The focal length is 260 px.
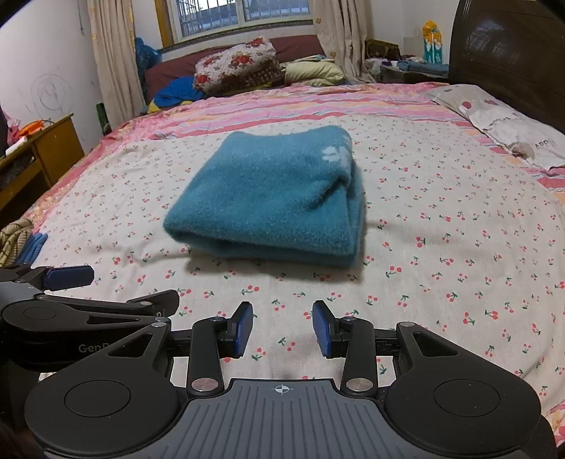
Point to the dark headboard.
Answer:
(512, 53)

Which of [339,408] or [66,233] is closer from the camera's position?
[339,408]

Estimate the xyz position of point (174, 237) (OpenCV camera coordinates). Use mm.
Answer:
(-123, -9, 279)

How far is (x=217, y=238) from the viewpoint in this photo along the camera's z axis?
0.881 ft

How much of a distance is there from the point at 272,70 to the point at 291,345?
6.224 feet

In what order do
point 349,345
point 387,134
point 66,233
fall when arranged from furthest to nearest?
point 387,134 → point 66,233 → point 349,345

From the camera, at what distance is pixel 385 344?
0.084 meters

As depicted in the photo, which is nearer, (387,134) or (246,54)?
(387,134)

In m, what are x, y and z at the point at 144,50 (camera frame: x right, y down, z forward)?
(-1.264, -1.765, 1.636)

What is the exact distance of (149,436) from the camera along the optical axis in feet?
0.120

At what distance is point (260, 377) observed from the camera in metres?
0.203

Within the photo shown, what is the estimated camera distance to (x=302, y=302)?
250 mm

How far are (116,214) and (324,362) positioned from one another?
0.425 meters

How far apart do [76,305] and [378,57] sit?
231.6 centimetres

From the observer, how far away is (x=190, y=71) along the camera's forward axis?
172.6 cm

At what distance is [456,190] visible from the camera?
361 millimetres

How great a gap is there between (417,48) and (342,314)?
2232mm

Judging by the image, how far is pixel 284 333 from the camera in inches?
8.96
